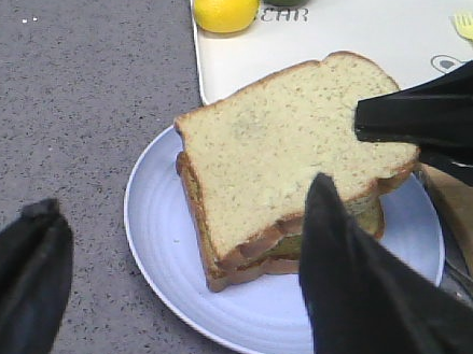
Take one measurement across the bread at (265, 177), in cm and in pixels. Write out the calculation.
Actual span ≈ 13.8 cm
Edge pixels: (188, 201), (376, 143)
Span in the image = √((376 - 188)² + (201 - 143)²) = 197 px
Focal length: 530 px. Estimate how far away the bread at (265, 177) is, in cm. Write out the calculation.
Distance from the camera = focal length × actual span / span in the image = 530 × 13.8 / 197 = 37.1 cm
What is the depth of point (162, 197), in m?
0.405
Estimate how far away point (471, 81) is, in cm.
29.9
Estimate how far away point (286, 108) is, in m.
0.354
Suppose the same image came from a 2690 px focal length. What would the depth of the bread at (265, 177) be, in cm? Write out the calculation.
Distance from the camera = focal length × actual span / span in the image = 2690 × 13.8 / 197 = 188.4 cm
